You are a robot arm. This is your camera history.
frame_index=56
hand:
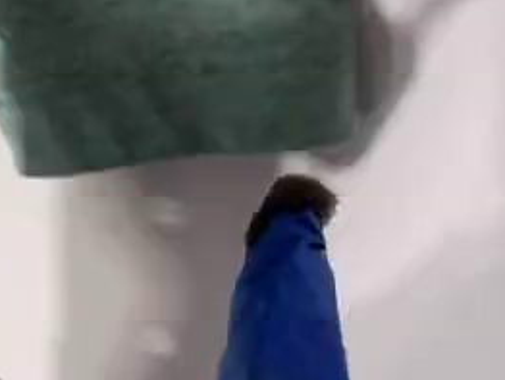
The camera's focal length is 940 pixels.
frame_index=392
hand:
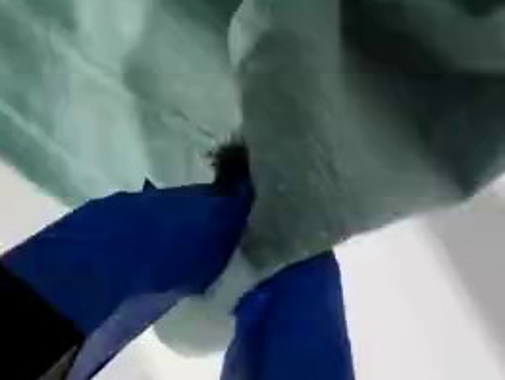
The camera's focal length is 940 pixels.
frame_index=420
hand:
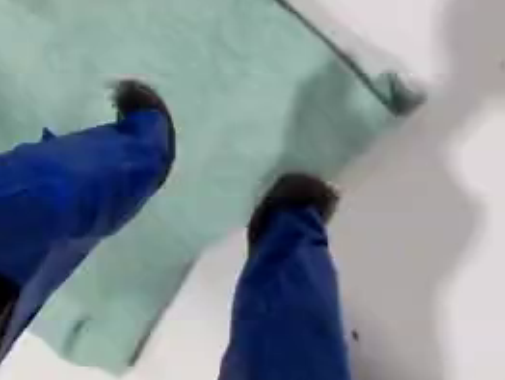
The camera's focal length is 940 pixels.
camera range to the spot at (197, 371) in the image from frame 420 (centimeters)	36
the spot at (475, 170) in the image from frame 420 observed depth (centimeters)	31
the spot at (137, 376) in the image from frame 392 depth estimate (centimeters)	25
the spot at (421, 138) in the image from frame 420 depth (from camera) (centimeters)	31
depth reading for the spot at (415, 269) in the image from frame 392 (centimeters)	19
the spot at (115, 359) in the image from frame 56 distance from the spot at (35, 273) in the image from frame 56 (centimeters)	3
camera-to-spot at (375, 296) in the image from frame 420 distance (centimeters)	32
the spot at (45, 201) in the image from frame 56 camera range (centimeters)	24
